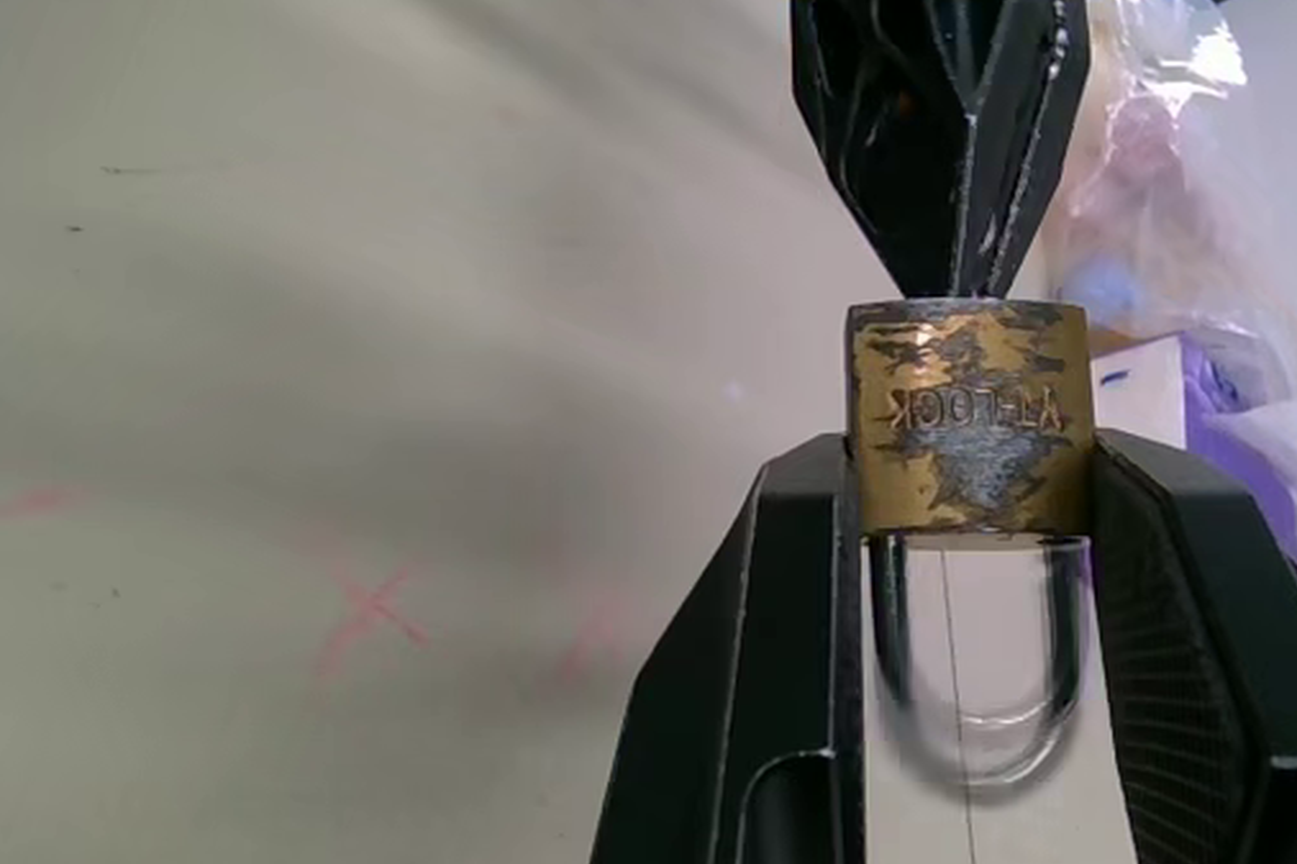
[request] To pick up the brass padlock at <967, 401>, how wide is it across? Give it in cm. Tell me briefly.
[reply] A grasp on the brass padlock at <967, 401> requires a jaw opening of about 2cm.
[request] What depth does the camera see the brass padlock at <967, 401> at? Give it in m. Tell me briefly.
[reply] The camera sees the brass padlock at <967, 401> at a depth of 0.10m.
